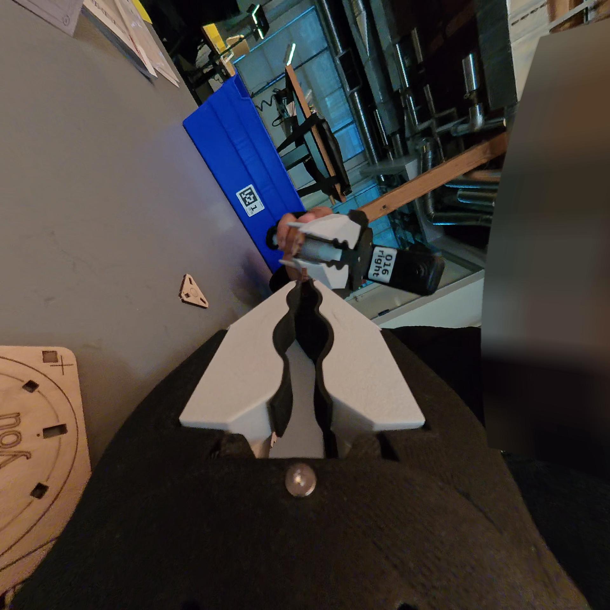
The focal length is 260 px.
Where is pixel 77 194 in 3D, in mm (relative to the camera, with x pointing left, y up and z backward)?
(122, 59, -138)

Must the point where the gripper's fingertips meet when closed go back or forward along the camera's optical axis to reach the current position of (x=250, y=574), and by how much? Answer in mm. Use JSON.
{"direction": "back", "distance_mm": 113}

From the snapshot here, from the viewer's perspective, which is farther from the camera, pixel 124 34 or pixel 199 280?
pixel 124 34

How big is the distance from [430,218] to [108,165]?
4450 mm

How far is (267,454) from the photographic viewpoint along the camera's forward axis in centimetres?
18.2

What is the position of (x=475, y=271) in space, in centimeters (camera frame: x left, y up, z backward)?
(-220.2, 43.2, -330.0)

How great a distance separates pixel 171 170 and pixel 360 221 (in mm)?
200

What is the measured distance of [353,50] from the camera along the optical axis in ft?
16.243

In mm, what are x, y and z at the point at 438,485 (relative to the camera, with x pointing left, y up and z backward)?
(-26, -35, -49)

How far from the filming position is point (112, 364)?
0.371ft

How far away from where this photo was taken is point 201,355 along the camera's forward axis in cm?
8.4

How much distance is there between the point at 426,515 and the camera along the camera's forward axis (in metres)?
0.045

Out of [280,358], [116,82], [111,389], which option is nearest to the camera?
[280,358]

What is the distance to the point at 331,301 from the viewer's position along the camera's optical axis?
112 mm

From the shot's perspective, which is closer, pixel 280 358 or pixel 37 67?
pixel 280 358

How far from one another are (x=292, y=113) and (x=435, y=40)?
10.225 ft

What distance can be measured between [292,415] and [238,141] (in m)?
0.377

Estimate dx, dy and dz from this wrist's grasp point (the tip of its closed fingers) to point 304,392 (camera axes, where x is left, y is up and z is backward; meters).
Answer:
(0.001, -0.129, -0.183)

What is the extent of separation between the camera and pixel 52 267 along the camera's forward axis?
0.108m

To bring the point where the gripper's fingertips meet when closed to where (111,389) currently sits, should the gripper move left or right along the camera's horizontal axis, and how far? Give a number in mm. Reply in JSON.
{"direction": "left", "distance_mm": 81}

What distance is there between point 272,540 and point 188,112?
0.558 metres

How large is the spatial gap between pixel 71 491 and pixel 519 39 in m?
3.067

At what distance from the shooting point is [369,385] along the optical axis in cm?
7.4

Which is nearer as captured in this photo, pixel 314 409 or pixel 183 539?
pixel 183 539

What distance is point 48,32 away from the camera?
0.177 meters

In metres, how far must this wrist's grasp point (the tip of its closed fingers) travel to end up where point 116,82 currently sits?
0.272

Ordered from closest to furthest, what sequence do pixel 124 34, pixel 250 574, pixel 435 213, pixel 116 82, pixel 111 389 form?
1. pixel 250 574
2. pixel 111 389
3. pixel 116 82
4. pixel 124 34
5. pixel 435 213
